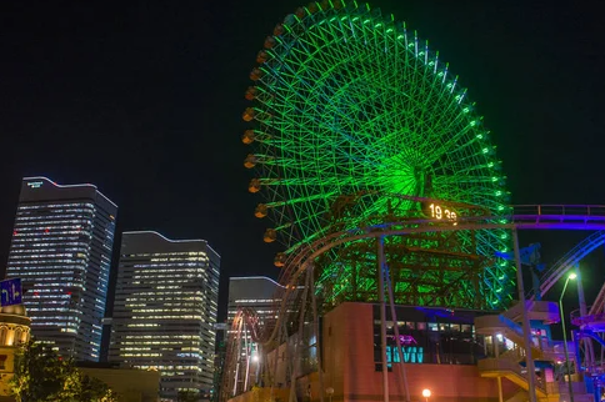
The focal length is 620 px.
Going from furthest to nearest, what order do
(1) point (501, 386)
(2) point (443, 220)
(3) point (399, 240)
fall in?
(3) point (399, 240) > (1) point (501, 386) > (2) point (443, 220)

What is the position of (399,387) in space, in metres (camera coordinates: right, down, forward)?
(7.68, 14.80, 49.27)

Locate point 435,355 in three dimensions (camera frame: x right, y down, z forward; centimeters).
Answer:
(1127, 1306, 5258)

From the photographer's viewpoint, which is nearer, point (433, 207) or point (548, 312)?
point (548, 312)

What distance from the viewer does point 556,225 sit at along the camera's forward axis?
4363 cm

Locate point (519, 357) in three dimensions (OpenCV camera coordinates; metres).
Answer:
(17.50, 12.65, 50.05)

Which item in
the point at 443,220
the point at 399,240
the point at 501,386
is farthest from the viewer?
the point at 399,240

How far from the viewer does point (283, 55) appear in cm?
5489

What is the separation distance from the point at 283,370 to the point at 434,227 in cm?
3502

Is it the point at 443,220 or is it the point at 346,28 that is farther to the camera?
the point at 346,28

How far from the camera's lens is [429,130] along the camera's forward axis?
5886 centimetres

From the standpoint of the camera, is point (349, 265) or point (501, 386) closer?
point (501, 386)

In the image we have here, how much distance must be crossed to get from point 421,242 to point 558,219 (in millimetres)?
20039

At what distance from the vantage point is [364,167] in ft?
189

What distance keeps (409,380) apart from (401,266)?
13.5 metres

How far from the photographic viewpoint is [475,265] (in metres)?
64.1

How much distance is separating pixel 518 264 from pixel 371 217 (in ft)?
52.6

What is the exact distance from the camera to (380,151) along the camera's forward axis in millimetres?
57064

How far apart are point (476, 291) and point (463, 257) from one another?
3.64 meters

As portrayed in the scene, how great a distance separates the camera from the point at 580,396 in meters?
47.6

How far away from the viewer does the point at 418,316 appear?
53912 millimetres

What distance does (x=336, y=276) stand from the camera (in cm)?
6489

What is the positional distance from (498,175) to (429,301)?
15.4m
